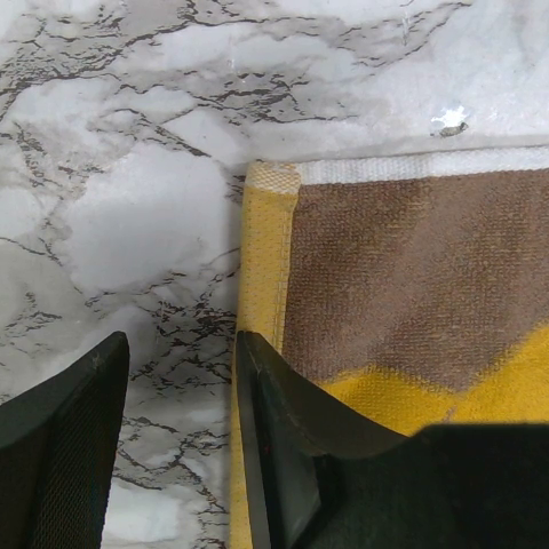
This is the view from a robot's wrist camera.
> whats the distance to the towel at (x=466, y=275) from the gripper fingers
In cm, please.
9.1
